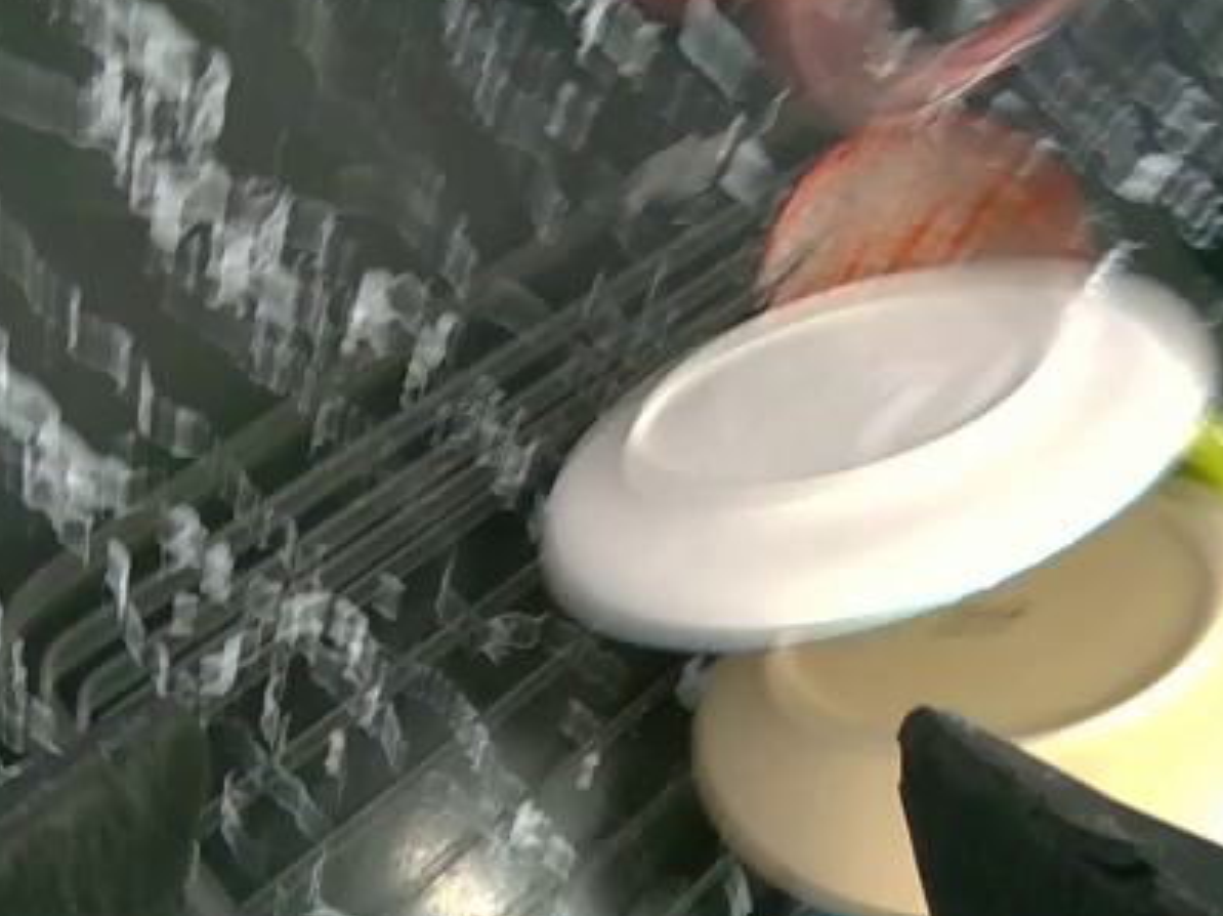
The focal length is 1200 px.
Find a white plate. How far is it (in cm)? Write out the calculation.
Location: (886, 444)
Opposite edges: (544, 562), (1209, 340)
Apparent span = sqrt((1209 - 544)^2 + (562 - 340)^2) = 701 px
Physical span: about 20.3 cm
Distance = focal length * physical span / apparent span = 1200 * 20.3 / 701 = 34.8 cm
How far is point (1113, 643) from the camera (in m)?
0.320
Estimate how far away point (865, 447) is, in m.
0.336
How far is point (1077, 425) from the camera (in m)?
0.305
